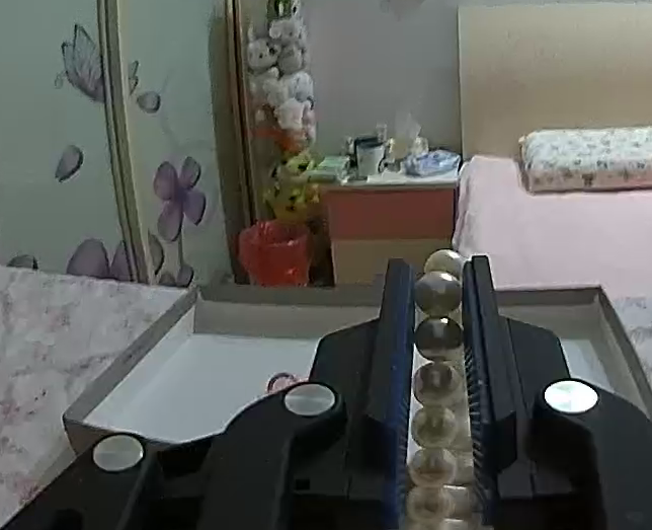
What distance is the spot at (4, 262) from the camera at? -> About 128.7 centimeters.
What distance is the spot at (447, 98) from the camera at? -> About 225.6 centimeters.
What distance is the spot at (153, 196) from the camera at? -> About 186.8 centimeters.
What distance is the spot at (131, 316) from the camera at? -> About 55.1 centimeters.
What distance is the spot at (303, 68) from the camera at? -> About 220.9 centimeters.
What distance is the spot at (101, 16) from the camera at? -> About 156.0 centimeters.
